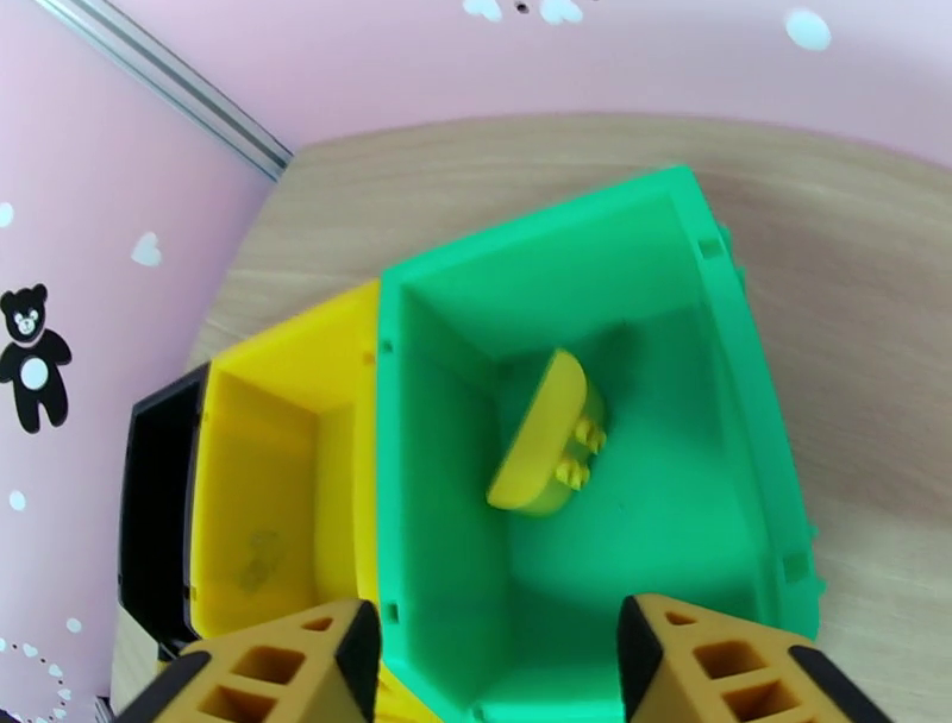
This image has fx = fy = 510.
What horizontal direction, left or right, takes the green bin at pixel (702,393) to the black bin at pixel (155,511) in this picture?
left
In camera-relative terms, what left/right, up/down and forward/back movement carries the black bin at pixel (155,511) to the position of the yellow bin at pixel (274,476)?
right by 4.6 in / up by 1.6 in / back by 1.3 in
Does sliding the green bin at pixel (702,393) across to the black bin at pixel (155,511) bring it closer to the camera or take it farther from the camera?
farther
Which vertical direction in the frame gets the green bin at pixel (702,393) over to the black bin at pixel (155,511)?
down
